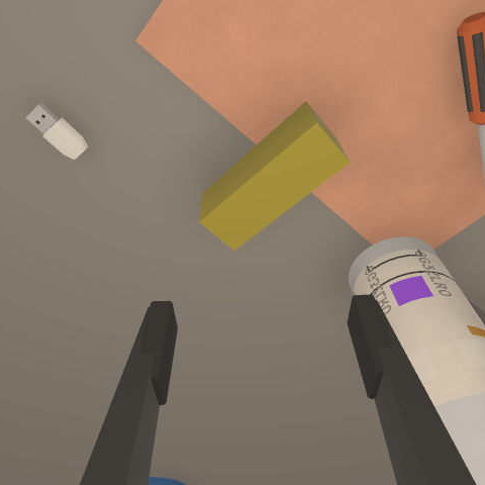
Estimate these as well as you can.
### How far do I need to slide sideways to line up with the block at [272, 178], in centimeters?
right: 1.0 cm

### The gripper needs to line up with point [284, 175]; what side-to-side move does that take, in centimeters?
right: 1.6 cm

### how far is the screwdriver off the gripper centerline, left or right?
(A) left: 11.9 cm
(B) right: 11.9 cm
(B) right: 11.9 cm

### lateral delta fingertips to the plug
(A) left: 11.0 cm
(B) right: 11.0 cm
(A) left: 11.0 cm

